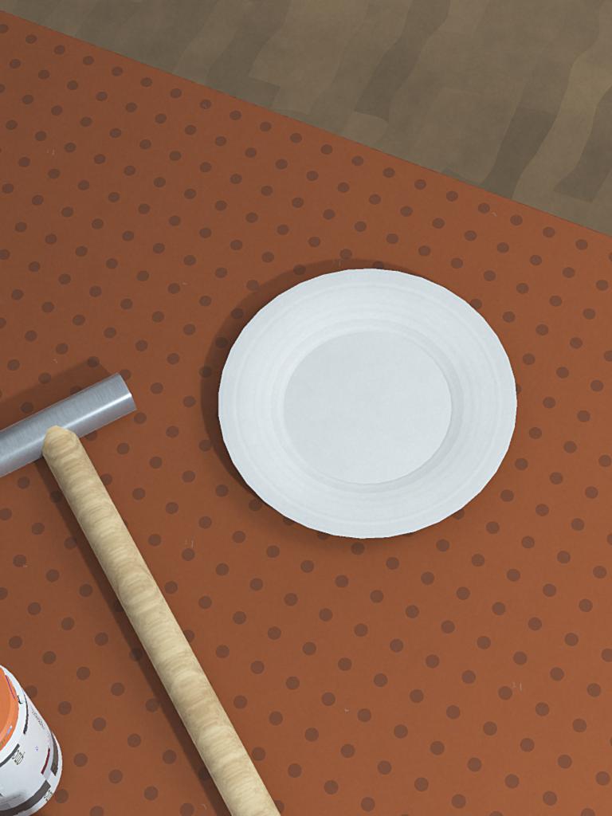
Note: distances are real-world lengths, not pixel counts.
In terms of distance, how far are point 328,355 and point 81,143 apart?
24.8 cm

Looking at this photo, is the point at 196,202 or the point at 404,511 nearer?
the point at 404,511

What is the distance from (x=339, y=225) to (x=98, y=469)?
0.240 meters

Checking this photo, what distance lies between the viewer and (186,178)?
120.3cm

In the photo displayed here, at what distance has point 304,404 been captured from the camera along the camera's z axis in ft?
3.675

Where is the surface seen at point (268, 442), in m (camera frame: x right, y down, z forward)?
(-0.024, 0.022, 1.103)

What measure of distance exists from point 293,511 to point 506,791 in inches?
8.47

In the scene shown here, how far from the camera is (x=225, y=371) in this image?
112.0cm

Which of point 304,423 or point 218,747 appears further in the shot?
point 304,423

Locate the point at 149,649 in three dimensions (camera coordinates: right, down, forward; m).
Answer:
(-0.095, 0.147, 1.037)

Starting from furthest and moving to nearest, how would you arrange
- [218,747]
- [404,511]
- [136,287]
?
[136,287] > [404,511] > [218,747]

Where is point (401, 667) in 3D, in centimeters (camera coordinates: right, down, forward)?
(5.8, 15.9, 104.7)

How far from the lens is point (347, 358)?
113.3 centimetres

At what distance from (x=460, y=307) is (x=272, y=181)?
0.170m

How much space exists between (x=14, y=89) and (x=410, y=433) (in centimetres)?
39.6

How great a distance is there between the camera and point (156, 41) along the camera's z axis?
2239mm

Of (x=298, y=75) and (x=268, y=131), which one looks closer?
(x=268, y=131)

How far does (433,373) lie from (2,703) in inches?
14.83

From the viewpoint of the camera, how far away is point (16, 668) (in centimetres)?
105.6

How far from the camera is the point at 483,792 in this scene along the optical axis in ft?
3.321

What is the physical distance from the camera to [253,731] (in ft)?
3.390

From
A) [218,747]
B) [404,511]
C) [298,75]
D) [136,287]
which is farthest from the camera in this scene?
[298,75]

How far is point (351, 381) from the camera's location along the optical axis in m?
1.126
